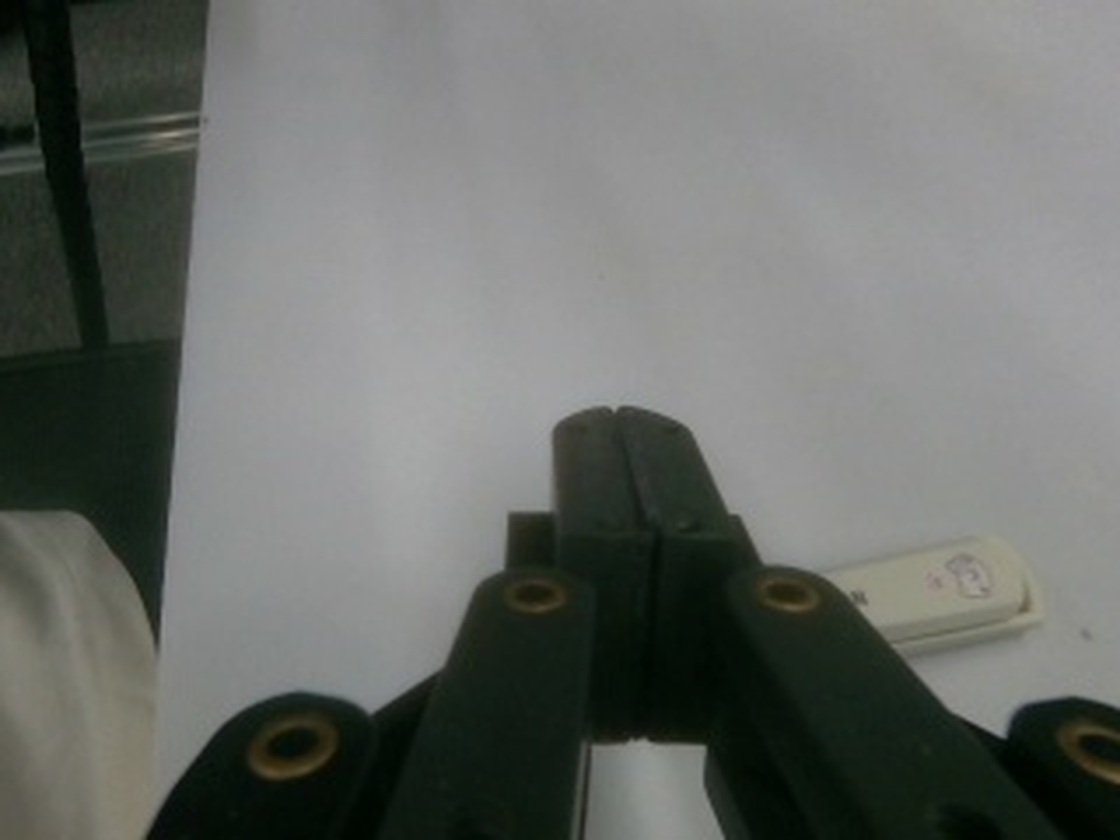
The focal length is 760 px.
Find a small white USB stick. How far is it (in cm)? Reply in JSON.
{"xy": [939, 589], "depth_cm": 12.2}
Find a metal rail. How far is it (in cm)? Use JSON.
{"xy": [22, 155], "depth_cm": 103.5}
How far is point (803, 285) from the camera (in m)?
0.157
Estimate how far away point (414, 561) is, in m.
0.123
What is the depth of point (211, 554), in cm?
12.3
